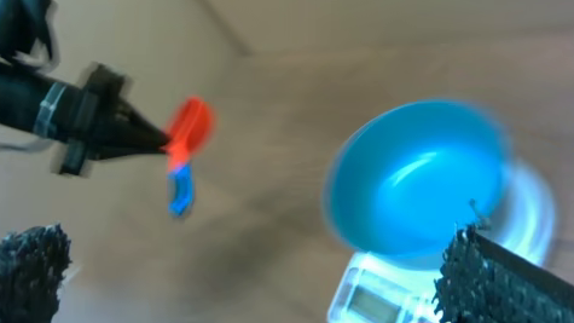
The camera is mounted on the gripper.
- What's the approach distance from the fingertips to the orange scoop in mm? Number only.
= 281
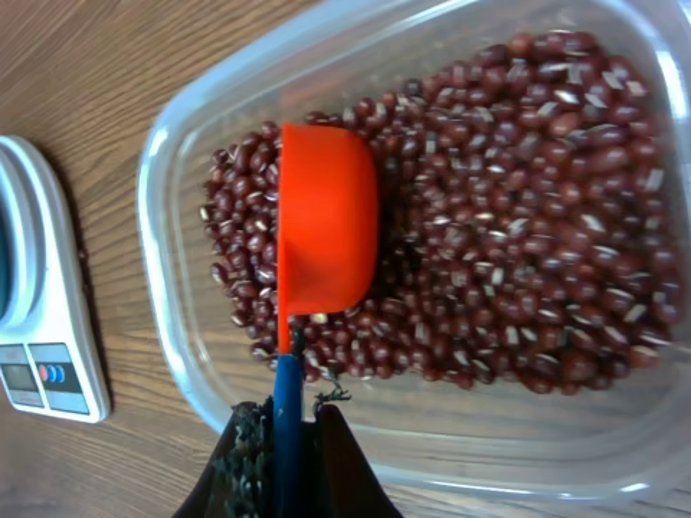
- What's the approach distance from the fingertips to the scoop in mm? Number only.
= 52
